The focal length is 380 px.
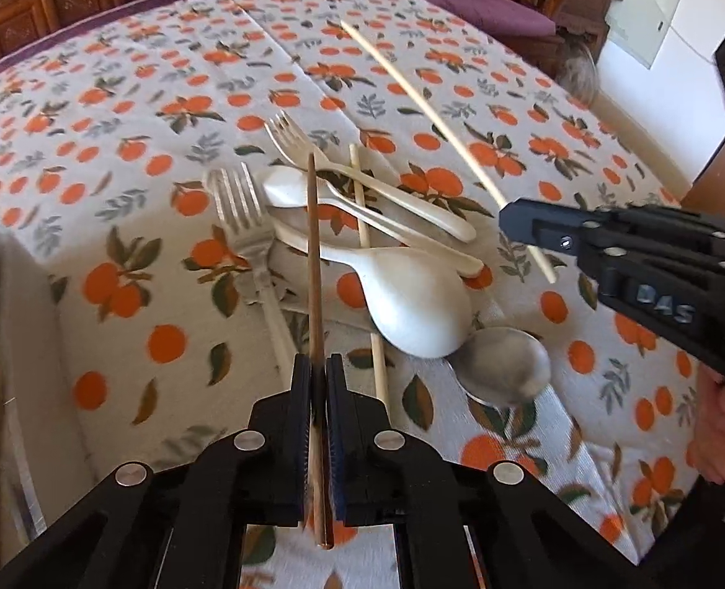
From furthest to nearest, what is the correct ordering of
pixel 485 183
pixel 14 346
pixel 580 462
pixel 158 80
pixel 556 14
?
pixel 556 14, pixel 158 80, pixel 485 183, pixel 580 462, pixel 14 346

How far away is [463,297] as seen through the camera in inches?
7.21

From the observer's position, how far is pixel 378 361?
0.176 m

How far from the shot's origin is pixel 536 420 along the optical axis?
0.570 feet

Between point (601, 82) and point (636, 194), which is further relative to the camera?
point (601, 82)

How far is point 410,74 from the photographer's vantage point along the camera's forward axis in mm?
322

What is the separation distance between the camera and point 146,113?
257mm

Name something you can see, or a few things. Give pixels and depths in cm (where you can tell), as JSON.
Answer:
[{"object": "metal fork", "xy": [245, 222], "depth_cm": 20.6}, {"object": "cream fork", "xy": [351, 172], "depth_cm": 22.9}, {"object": "large cream spoon", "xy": [413, 296], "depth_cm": 17.2}, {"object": "dark brown chopstick", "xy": [314, 253]}, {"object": "metal spoon", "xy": [506, 364], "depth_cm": 17.6}]

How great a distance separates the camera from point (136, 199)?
0.211m

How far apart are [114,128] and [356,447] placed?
31.3 centimetres

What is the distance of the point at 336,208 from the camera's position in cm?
22.4

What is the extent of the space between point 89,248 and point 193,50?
0.271m

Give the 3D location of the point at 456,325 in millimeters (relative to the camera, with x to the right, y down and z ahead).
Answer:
(45, 15, 178)

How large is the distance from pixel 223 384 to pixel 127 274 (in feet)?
0.287

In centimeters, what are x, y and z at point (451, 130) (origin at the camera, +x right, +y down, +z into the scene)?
(7.4, -13.0, 28.1)

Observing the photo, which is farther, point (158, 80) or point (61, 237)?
point (158, 80)

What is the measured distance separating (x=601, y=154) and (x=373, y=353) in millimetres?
310

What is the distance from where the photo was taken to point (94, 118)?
0.822ft
